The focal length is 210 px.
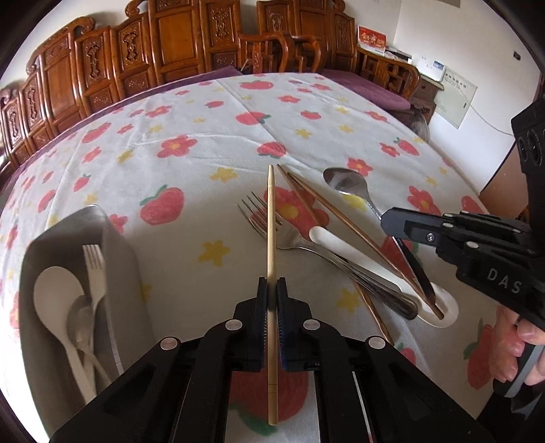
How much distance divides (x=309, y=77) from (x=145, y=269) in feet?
1.98

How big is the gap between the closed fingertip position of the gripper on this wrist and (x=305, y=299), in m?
0.03

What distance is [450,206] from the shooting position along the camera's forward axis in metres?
0.22

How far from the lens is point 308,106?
13.02 inches

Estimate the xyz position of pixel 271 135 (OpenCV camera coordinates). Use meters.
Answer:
(-0.001, -0.130, 0.261)

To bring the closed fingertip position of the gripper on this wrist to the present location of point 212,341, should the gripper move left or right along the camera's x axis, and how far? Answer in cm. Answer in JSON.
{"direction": "left", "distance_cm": 2.2}

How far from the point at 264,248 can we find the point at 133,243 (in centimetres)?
12.1

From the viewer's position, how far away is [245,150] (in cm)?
23.9

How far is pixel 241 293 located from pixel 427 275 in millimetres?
173

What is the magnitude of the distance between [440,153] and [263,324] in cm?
186.8

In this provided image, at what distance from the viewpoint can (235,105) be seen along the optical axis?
31.9cm

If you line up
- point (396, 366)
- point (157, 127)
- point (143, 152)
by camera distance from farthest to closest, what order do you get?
1. point (157, 127)
2. point (143, 152)
3. point (396, 366)

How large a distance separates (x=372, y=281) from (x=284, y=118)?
26.8 cm

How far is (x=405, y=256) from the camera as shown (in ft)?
0.41

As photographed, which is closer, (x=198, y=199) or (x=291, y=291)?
(x=291, y=291)

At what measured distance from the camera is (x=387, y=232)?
12.9cm

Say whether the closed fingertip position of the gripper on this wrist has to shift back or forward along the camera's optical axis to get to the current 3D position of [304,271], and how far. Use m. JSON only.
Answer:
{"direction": "forward", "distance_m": 0.027}

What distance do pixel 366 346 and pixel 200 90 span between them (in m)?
0.52

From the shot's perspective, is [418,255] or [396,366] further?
[418,255]

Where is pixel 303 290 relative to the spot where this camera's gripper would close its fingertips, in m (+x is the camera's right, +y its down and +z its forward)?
(0.023, 0.008, 0.019)

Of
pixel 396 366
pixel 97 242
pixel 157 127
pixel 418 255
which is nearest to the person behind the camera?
pixel 396 366

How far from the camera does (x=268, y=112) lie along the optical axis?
0.999 feet

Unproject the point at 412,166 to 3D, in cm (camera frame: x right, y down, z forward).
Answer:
(21.4, -10.1, 25.7)

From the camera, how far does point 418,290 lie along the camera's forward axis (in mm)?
144

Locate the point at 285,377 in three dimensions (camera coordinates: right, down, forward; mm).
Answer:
(9, 95, 114)

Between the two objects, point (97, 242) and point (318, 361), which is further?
point (97, 242)

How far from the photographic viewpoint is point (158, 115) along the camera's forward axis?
0.31 metres
